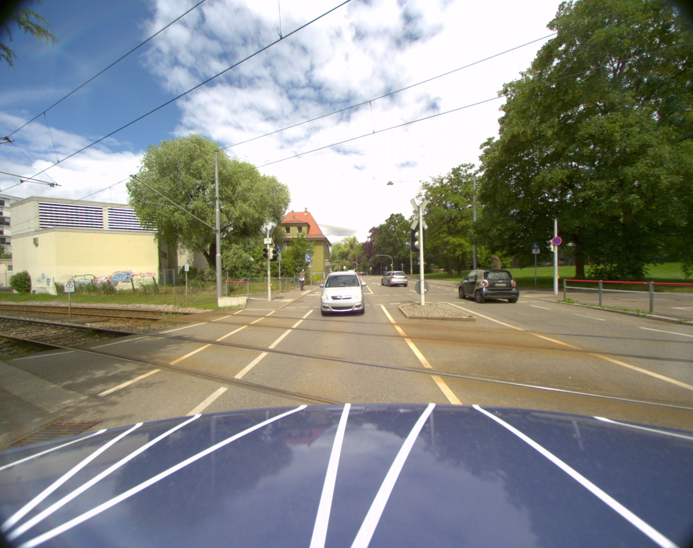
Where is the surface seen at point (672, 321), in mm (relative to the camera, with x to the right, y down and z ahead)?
(8644, 1267, 6514)

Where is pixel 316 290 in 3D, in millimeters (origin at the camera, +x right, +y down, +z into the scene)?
(-2542, 1424, 21009)

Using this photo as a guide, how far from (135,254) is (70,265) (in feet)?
18.9

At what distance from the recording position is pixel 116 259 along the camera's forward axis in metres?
29.0

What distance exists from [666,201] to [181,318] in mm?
22160

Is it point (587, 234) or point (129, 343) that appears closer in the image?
point (129, 343)

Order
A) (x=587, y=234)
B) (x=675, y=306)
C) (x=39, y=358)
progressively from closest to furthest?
(x=39, y=358) → (x=675, y=306) → (x=587, y=234)

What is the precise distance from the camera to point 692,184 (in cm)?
1062

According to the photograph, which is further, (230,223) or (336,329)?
(230,223)

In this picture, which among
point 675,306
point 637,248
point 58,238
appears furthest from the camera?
point 58,238

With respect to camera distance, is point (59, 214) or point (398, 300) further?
point (59, 214)

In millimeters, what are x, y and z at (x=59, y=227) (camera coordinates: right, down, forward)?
(-33593, -5451, 29655)

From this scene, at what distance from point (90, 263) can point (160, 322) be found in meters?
27.9

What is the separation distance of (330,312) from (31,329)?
1231 centimetres

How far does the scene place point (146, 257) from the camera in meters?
30.1

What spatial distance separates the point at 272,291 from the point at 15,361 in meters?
12.9

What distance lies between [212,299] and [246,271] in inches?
410

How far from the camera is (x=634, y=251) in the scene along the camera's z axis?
1315cm

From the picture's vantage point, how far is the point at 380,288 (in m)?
17.9

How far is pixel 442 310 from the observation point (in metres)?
8.21

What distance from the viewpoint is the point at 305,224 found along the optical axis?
135ft

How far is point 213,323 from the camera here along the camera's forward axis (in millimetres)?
9265

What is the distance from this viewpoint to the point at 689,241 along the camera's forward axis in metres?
15.1
